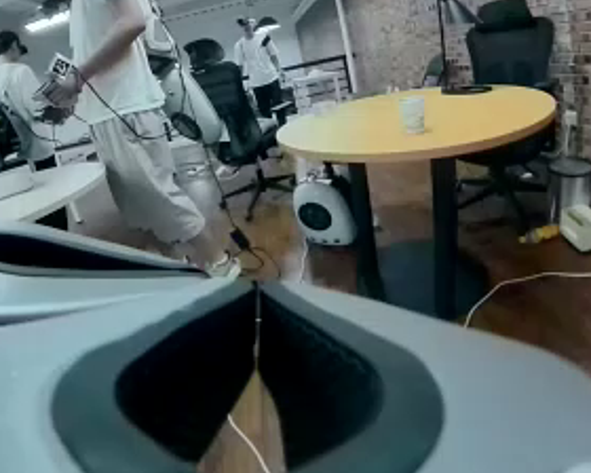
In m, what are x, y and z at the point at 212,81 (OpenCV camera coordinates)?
(-0.532, -0.967, 1.807)

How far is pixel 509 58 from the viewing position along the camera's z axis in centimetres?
144.6

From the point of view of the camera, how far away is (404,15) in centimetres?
303.6

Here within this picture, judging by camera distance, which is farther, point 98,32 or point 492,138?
point 98,32

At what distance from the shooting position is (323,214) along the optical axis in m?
1.663

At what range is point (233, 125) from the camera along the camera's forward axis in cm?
201.1

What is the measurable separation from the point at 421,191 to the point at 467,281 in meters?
0.957

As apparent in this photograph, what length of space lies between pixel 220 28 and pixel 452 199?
4965mm

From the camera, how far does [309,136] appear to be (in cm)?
102.7

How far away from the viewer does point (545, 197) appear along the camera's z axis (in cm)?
166.6

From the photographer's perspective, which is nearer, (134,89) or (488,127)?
(488,127)

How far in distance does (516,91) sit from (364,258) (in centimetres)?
95.0

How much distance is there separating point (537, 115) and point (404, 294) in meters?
0.904

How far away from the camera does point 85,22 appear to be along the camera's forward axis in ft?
2.550

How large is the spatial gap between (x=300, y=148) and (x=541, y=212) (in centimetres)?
149.7

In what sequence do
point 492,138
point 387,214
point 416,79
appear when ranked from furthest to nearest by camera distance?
point 416,79 → point 387,214 → point 492,138

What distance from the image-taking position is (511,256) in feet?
4.721

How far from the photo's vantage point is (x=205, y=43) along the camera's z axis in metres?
1.673

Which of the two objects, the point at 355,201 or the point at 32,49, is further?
the point at 32,49

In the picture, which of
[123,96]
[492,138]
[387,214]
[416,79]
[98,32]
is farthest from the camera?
[416,79]

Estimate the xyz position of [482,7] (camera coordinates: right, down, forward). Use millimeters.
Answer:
(1171, -1236, 1427)

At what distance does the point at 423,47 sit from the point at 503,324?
3024 millimetres

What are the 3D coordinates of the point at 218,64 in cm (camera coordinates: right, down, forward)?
(-47.7, -104.9, 173.2)
